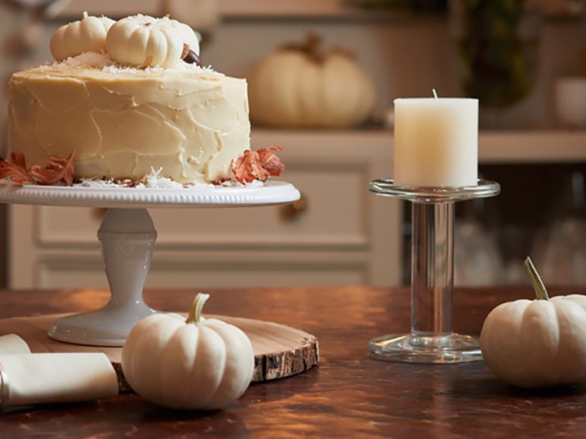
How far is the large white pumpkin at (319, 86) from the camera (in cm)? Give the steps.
Edges: (247, 80), (372, 80)
Actual span: about 20.6 cm
Apparent span = 372 - 247 = 125 px
Focal length: about 2040 px
Distance = focal length * actual span / apparent span = 2040 * 20.6 / 125 = 336.2 cm
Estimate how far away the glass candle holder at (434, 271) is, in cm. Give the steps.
Edges: (434, 186), (434, 363)
Actual span: about 15.3 cm
Apparent span = 363 - 186 = 177 px
Distance = focal length * actual span / apparent span = 2040 * 15.3 / 177 = 176.3 cm
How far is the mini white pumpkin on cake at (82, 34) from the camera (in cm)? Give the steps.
Edges: (51, 37), (114, 23)
Actual span: about 5.8 cm
Apparent span = sqrt((114 - 51)^2 + (37 - 23)^2) = 65 px
Distance = focal length * actual span / apparent span = 2040 * 5.8 / 65 = 182.0 cm
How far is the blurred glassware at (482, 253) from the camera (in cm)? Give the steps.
Edges: (473, 219), (473, 286)
Actual span: about 10.5 cm
Apparent span = 286 - 219 = 67 px
Distance = focal length * actual span / apparent span = 2040 * 10.5 / 67 = 319.7 cm
